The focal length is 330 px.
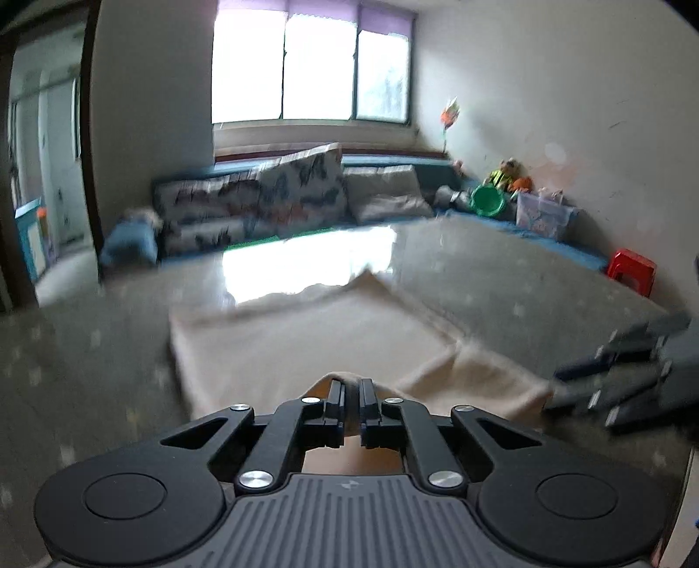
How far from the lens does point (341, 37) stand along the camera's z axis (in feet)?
7.50

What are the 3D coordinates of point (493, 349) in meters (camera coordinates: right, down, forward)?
(0.155, 0.044, 0.335)

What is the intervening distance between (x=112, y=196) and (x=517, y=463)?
85.63 inches

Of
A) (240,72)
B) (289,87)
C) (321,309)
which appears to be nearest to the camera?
(321,309)

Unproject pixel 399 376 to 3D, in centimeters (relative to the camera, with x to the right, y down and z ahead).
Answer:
(4.3, 6.2, 29.6)

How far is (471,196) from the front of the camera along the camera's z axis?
227.0 centimetres

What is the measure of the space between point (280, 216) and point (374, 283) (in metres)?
1.48

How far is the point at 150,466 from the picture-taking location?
0.198 ft

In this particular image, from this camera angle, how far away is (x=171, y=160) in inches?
63.21

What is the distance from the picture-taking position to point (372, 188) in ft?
6.83

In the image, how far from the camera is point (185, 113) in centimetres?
151.8

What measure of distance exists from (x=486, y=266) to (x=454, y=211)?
6.323 ft

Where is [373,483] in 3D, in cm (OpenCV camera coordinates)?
(0.4, 3.7, 6.3)

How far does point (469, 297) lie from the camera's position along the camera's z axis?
438mm

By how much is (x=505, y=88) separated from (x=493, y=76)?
0.17 meters

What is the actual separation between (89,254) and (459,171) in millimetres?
3680

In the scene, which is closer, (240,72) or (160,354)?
(160,354)

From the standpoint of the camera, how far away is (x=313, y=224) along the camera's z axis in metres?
1.84

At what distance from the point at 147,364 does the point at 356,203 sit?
1.93m

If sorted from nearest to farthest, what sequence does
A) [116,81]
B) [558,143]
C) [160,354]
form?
1. [160,354]
2. [116,81]
3. [558,143]

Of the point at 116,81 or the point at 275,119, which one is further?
the point at 275,119

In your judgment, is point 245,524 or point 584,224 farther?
point 584,224

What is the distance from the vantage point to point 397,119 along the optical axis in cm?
298.8
